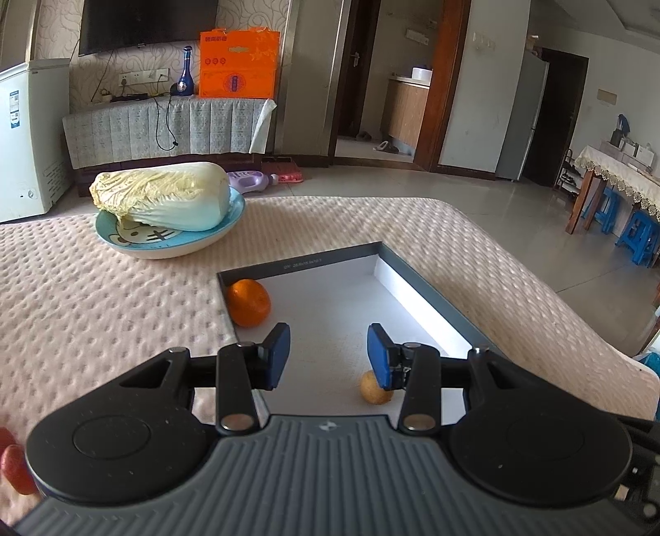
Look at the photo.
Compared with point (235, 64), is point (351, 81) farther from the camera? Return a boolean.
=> True
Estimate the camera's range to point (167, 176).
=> Maybe 0.31 metres.
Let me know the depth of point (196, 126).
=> It's about 1.38 metres away.
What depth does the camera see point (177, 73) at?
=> Looks like 1.47 metres.
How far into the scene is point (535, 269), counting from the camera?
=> That's 1.46 metres.
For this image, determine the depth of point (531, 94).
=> 2.32 metres from the camera.
